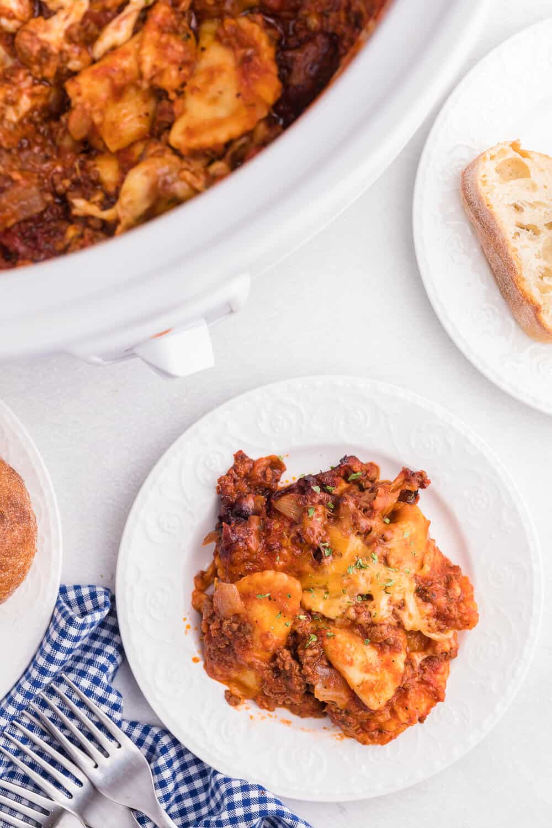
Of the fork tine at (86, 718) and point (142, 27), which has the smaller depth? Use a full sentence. Weighing the fork tine at (86, 718) against point (142, 27) for camera distance, the nearer is point (142, 27).
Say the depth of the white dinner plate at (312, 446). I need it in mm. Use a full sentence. The white dinner plate at (312, 446) appears at a camera distance of 666 mm.
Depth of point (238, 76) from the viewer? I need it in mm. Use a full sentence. From the look of it, point (238, 76) is 458 mm from the camera.
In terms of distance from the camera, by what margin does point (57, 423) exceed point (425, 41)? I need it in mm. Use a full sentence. The depth of point (57, 423) minus the depth of point (425, 41) comes out to 241 mm.
